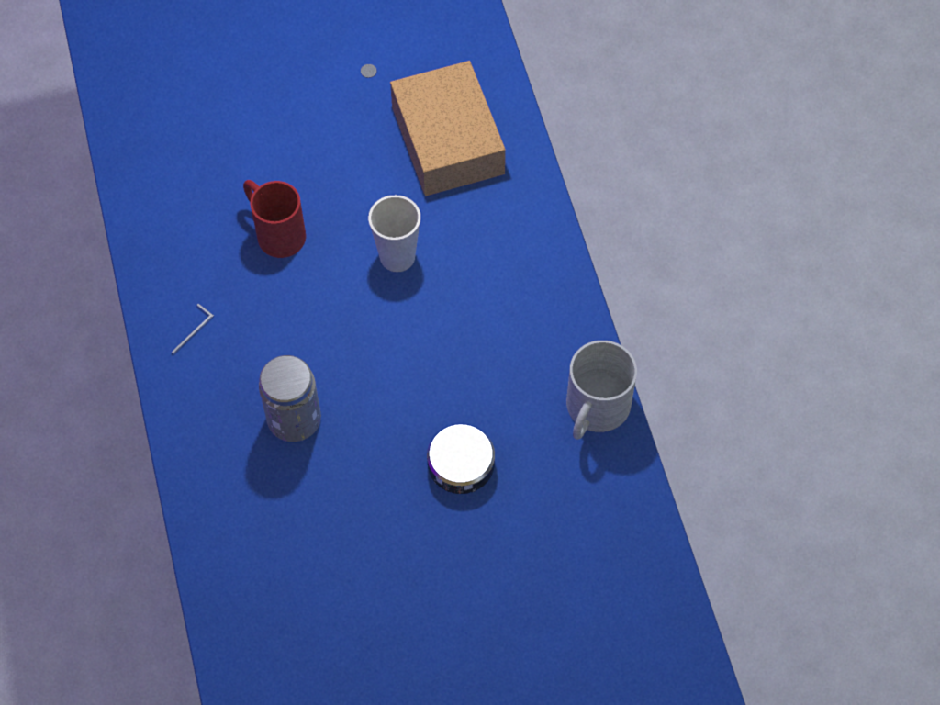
1. camera to the jar located at [289, 398] distance pls
~2.1 m
2. Where along the depth axis is the mug located at [276, 218], counting from the camera?
~2.4 m
3. How far away does the can located at [461, 458] sit from the point where this was shot?
~2.2 m
4. Taking 6 m as the threshold, is the cup located at [396, 231] beyond it from the camera?
nope
